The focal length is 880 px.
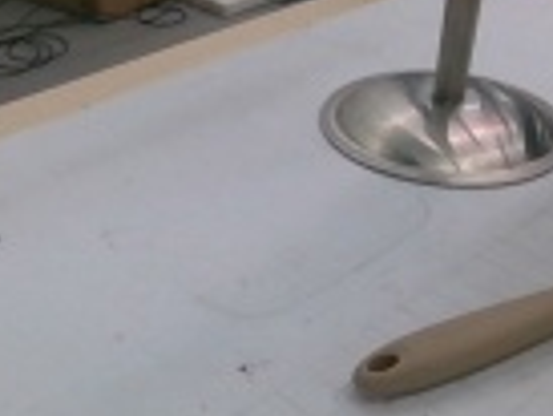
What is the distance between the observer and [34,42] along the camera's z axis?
7.290 ft

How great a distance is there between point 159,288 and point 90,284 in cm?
3.2

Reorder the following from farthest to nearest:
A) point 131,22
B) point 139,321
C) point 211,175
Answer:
point 131,22
point 211,175
point 139,321

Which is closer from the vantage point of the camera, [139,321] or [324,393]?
[324,393]

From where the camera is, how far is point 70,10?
237.8cm

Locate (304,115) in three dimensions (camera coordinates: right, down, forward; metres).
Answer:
(0.017, -0.057, 0.557)

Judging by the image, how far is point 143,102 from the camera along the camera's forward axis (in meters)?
0.567

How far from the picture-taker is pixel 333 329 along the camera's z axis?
38.1 cm

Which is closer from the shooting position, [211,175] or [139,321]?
[139,321]

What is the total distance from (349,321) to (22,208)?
0.617 ft

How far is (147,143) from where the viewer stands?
1.712ft

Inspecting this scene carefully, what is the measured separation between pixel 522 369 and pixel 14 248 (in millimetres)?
245

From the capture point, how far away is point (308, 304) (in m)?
0.395

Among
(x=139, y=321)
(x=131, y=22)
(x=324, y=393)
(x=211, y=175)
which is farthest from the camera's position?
(x=131, y=22)

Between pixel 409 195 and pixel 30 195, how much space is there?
8.04 inches

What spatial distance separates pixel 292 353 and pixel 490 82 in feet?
0.950

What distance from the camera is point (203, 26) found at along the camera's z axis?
232.2 centimetres

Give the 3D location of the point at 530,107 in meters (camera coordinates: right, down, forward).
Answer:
(0.157, -0.061, 0.562)

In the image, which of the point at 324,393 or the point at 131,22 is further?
the point at 131,22

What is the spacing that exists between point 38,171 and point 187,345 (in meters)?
0.174

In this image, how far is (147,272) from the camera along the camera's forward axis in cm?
41.4

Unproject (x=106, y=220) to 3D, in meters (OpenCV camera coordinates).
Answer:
(-0.088, 0.007, 0.451)

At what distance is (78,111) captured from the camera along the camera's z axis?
55.4cm
